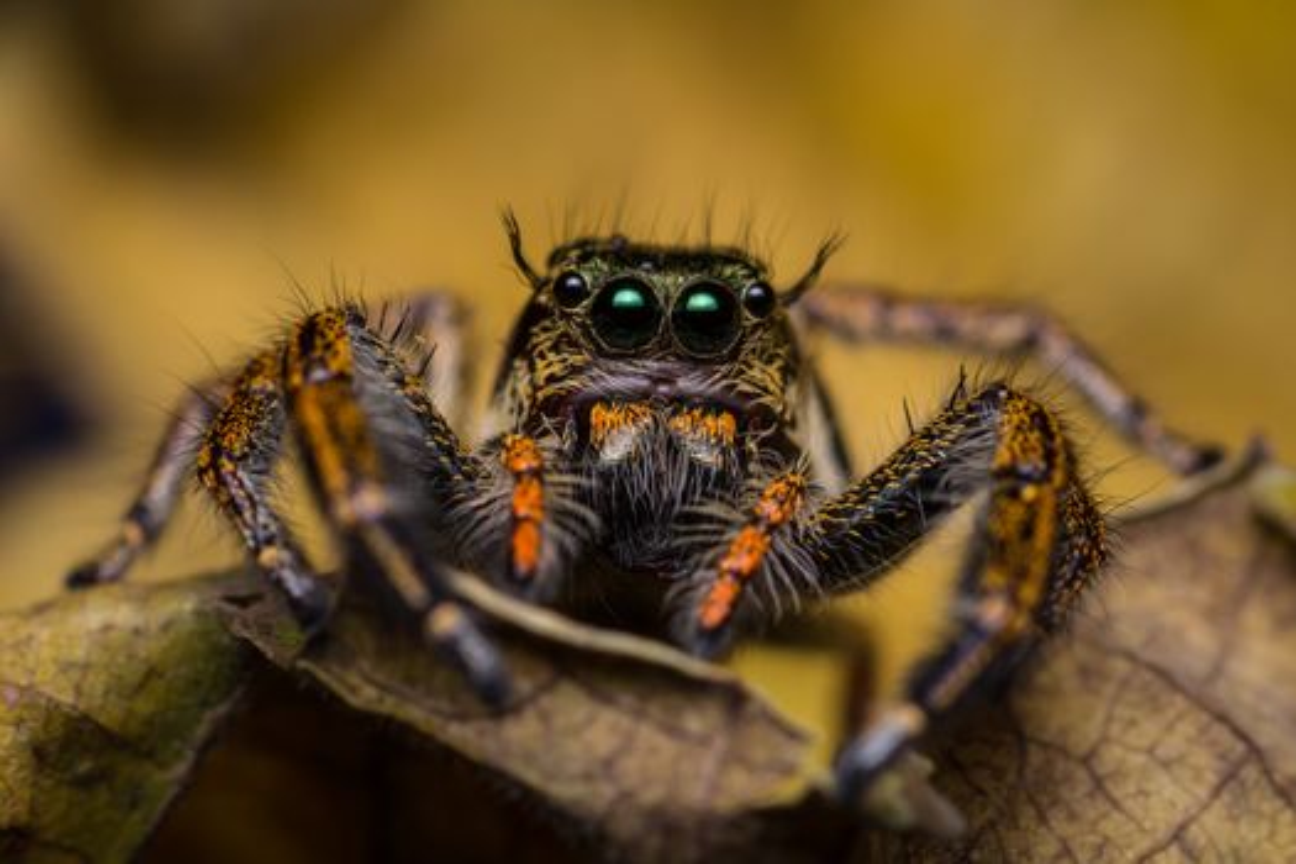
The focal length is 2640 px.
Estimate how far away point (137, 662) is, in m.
0.031
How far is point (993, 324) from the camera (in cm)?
4.5
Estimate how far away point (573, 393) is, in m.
0.034
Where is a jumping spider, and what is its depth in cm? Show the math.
Position in the image: (652, 462)
Edge pixels: (169, 433), (1205, 462)
Size in pixels = sqrt((1205 - 169)**2 + (462 - 433)**2) = 1036 px
Real size ~ 1.3 cm
Depth = focal length * real size / size in pixels = 2640 * 1.3 / 1036 = 3.3 cm
